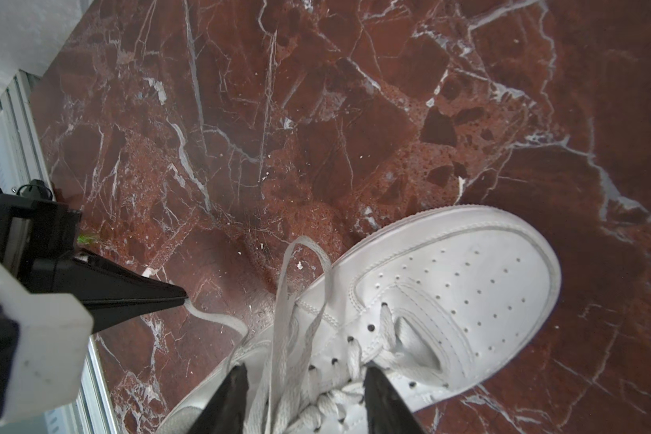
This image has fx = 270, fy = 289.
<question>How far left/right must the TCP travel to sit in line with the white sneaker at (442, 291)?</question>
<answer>Right: 7.4 cm</answer>
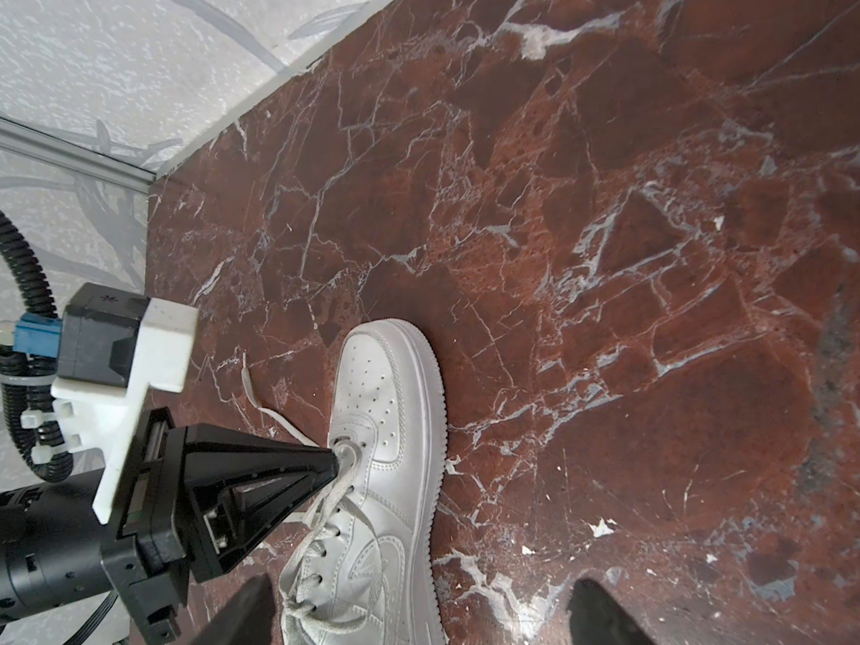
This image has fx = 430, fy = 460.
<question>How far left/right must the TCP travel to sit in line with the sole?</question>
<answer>Right: 1.1 cm</answer>
